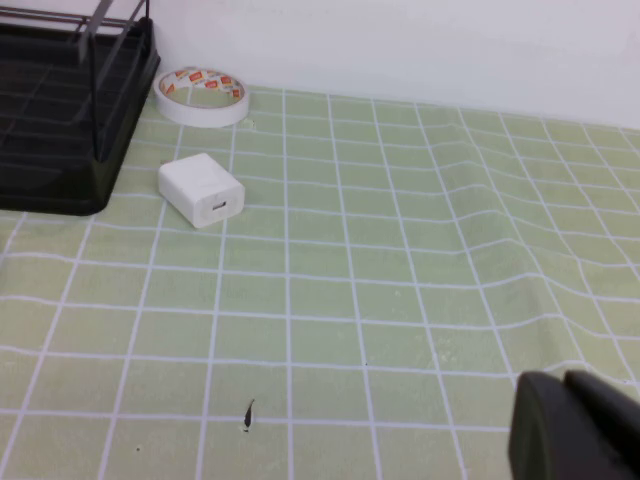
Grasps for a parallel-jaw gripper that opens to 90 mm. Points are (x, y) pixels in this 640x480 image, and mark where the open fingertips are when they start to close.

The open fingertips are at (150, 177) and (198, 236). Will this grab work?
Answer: No

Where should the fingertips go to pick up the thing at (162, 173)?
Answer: [[157, 221], [244, 181]]

